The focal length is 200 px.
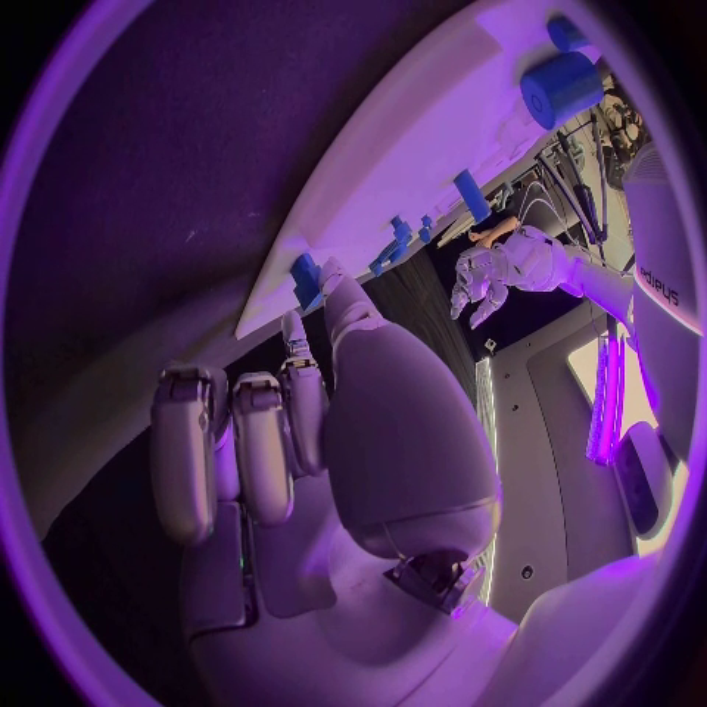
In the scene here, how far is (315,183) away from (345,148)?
1.8 centimetres

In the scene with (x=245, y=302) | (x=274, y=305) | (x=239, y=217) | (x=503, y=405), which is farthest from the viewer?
(x=503, y=405)

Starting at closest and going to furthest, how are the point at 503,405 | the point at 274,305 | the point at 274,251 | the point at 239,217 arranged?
the point at 239,217 → the point at 274,251 → the point at 274,305 → the point at 503,405

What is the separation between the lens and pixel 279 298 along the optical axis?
164 mm

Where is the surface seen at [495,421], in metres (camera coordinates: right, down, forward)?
(1.675, 0.619, 1.847)

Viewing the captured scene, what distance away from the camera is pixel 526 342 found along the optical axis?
2.234 metres

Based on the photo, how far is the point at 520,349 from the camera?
2.249 metres

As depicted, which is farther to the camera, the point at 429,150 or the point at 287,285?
the point at 287,285

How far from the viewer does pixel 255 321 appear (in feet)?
0.556

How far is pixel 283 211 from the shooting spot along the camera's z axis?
83 mm

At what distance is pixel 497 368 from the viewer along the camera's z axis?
95.75 inches

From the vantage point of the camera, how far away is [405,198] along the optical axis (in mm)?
107

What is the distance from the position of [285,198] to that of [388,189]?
48 mm

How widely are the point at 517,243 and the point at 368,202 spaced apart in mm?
435

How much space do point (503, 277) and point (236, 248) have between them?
1.503 feet

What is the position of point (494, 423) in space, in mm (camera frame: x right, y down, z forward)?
(1650, 630, 1844)

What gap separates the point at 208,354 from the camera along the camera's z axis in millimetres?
158

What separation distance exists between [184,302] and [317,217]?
0.242 feet

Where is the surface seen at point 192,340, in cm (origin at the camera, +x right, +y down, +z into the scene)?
(-10.9, -0.7, 11.5)

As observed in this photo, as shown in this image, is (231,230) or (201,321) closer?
(231,230)

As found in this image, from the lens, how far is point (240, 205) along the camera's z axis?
0.062 m

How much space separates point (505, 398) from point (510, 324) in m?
1.078

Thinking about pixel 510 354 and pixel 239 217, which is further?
pixel 510 354
